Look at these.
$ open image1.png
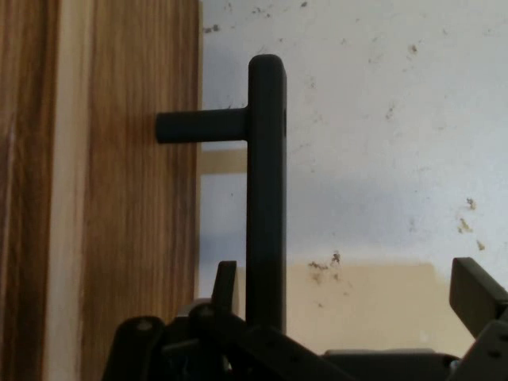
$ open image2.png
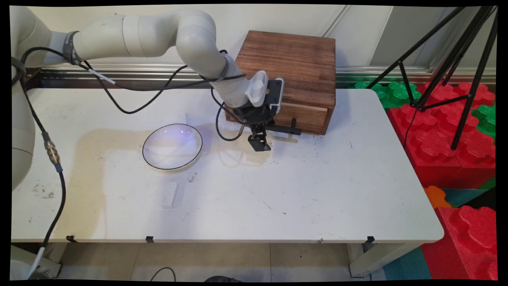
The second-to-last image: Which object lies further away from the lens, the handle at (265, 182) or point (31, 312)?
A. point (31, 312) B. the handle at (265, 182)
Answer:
B.
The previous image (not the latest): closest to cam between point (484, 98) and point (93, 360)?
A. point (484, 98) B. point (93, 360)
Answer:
B.
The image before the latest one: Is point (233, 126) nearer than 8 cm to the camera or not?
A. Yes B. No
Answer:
B.
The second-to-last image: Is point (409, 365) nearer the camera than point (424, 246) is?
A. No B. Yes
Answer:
B.
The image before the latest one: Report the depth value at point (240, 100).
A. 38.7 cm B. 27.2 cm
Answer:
B.
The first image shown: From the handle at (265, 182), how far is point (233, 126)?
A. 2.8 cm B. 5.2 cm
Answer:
A.
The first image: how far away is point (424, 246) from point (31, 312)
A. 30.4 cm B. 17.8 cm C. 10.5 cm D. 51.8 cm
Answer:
B.
